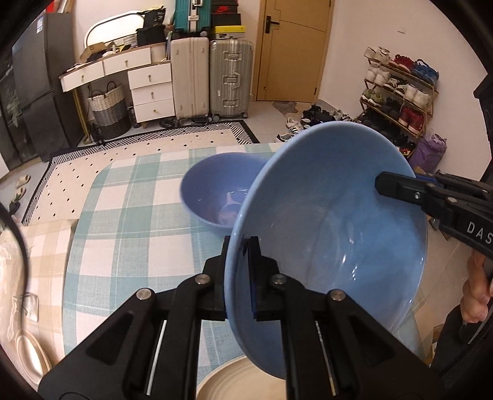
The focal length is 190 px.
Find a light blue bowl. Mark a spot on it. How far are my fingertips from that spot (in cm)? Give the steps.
Where the fingertips would meet: pixel (241, 242), depth ≈ 13.1 cm
Light blue bowl: pixel (214, 188), depth ≈ 41.8 cm
Forward = object depth − fingertip depth = 41.8 − 13.1 = 28.7 cm
Right of the fingertips ≈ -5.9 cm
Down from the fingertips ≈ -4.6 cm
Distance = √(forward² + right² + down²) = √(28.7² + (-5.9)² + (-4.6)²) = 29.7 cm
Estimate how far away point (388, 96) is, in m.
1.37
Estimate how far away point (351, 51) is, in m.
1.75
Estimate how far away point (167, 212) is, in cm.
43.0
